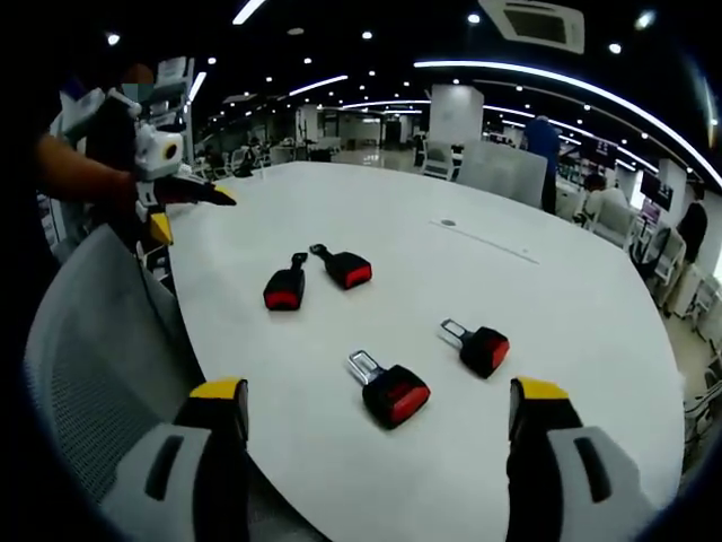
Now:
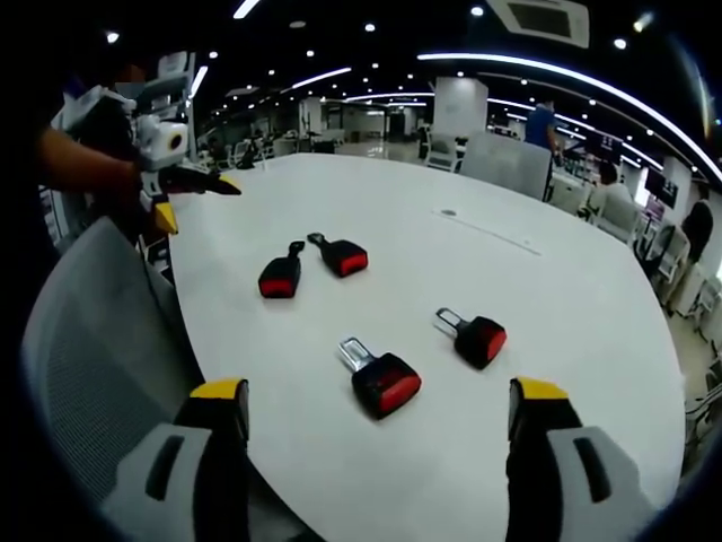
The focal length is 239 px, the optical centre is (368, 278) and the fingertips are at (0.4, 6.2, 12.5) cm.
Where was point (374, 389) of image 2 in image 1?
[385, 401]
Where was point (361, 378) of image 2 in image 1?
[372, 391]
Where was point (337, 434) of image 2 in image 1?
[349, 445]
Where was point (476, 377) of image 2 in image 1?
[481, 386]
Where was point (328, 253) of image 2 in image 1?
[332, 265]
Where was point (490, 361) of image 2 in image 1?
[494, 370]
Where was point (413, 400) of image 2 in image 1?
[422, 410]
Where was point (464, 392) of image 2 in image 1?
[469, 401]
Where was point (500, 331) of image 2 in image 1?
[503, 341]
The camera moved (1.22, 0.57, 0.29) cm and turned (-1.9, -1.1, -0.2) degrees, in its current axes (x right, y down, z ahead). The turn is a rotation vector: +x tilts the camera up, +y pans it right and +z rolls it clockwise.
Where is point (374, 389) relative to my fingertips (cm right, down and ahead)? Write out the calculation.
In image 1: (385, 401)
Lens distortion: small
Without the rotation = (385, 401) rotated by (1.9, 1.1, 0.2) degrees = (389, 391)
Parallax in x = 389 - 374 = 15 px
Pixels from centre = 389 - 368 = 21 px
Depth = (focal length * move right - pixels from centre * move ahead) / parallax = (239 * 1.22 - 21 * 0.29) / 15 = (291.58 - 6.09) / 15 = 285.49 / 15 = 19.0 cm
Right of the camera ~ 0.5 cm
Down from the camera ~ 9.5 cm
From the fingertips = (right, down, depth) - fingertips = (0.5, 9.5, 19.0) - (0.4, 6.2, 12.5) = (0.1, 3.3, 6.5) cm
Would closing now pinch that exact spot? no
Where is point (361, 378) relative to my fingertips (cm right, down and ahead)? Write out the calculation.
In image 1: (372, 391)
Lens distortion: small
Without the rotation = (372, 391) rotated by (1.9, 1.1, 0.2) degrees = (376, 382)
Parallax in x = 376 - 361 = 15 px
Pixels from centre = 376 - 368 = 8 px
Depth = (focal length * move right - pixels from centre * move ahead) / parallax = (239 * 1.22 - 8 * 0.29) / 15 = (291.58 - 2.32) / 15 = 289.26 / 15 = 19.3 cm
Right of the camera ~ -0.6 cm
Down from the camera ~ 8.7 cm
From the fingertips = (right, down, depth) - fingertips = (-0.6, 8.7, 19.3) - (0.4, 6.2, 12.5) = (-1.0, 2.5, 6.8) cm
Would closing now pinch that exact spot? no
